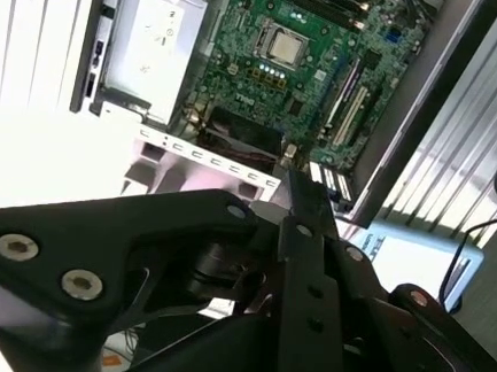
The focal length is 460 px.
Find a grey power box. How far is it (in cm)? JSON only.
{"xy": [160, 16], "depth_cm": 44.7}
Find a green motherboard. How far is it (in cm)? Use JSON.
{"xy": [308, 68], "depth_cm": 60.4}
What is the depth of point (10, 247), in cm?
7.4
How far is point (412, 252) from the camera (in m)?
0.728
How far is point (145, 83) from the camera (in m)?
0.480
